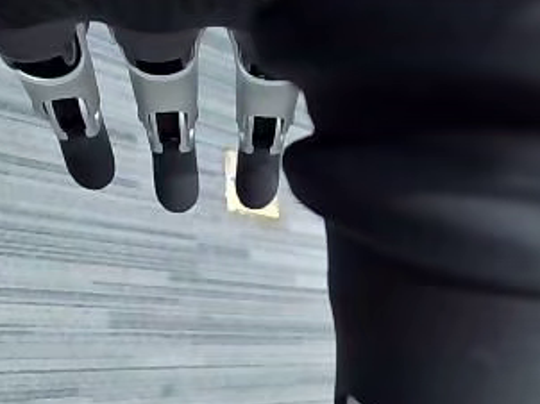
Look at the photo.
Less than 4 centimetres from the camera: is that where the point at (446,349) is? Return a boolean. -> False
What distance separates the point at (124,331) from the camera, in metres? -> Roughly 0.638 metres from the viewpoint.
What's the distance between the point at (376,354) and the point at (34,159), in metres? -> ~0.636 metres
